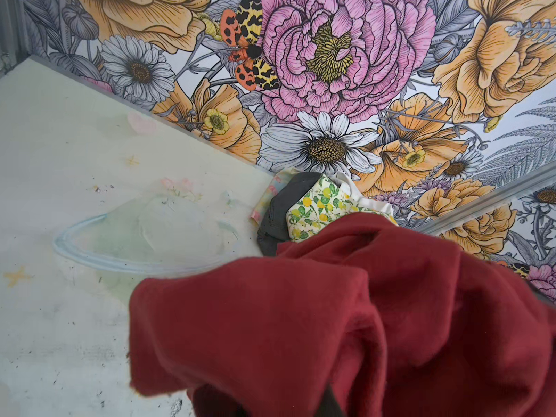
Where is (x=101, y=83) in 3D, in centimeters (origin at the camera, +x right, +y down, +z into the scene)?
(-36.3, -24.2, 49.1)

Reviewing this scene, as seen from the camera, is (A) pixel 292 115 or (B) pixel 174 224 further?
(A) pixel 292 115

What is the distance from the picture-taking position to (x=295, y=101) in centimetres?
51.9

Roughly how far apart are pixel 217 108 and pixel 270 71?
0.477ft

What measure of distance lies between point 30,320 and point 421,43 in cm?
71.1

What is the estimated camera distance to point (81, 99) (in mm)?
440

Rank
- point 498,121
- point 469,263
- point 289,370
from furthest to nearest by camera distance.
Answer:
point 498,121 > point 469,263 > point 289,370

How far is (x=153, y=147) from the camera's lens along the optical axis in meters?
0.479

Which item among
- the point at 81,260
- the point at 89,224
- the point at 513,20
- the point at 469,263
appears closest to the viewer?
the point at 469,263

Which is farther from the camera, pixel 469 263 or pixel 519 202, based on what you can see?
pixel 519 202

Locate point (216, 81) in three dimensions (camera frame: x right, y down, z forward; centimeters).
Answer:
(-12.7, -24.9, 48.7)

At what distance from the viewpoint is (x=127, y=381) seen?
1.002 ft

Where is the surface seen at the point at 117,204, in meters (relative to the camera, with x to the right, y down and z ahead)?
(-0.260, -0.006, 0.393)

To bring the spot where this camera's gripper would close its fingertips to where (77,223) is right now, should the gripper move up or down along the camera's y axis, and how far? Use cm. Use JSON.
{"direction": "up", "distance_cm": 2.8}

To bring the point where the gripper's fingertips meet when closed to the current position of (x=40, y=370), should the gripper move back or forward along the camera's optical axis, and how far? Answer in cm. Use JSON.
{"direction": "forward", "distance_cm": 17.6}

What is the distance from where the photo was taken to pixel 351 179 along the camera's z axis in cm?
70.6

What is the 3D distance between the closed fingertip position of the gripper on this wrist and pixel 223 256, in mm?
374

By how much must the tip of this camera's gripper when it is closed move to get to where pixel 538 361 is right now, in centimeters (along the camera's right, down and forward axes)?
(12.6, 2.3, 1.7)

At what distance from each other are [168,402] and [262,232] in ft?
0.902

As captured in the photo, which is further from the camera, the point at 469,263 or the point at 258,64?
the point at 258,64

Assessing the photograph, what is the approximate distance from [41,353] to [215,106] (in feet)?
1.523

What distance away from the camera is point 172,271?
1.288ft

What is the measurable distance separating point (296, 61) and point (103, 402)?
0.565 metres

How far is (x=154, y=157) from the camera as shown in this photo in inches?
18.49

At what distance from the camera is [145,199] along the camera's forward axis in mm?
421

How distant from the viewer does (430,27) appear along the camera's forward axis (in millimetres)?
407

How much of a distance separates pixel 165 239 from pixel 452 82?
0.649 metres
